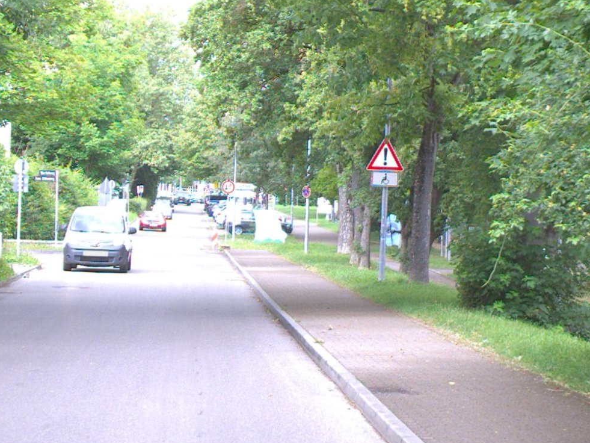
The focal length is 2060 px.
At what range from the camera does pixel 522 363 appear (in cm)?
2202

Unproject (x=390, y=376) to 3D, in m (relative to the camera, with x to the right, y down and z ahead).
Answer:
(0.94, 1.51, 20.26)

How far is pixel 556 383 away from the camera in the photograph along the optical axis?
19.7 meters

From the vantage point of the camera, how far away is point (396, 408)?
670 inches

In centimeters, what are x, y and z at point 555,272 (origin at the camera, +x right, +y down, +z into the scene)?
(431, 84, 3424)

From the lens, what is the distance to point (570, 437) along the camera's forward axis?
48.9 feet

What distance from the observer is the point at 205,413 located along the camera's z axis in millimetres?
17594

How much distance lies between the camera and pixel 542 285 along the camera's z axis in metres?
33.3

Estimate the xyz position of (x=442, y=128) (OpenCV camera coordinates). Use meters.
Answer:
(3.05, -1.91, 42.82)

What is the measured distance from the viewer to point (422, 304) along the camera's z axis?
34618 millimetres

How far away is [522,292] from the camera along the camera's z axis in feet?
114

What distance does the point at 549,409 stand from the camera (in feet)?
55.5
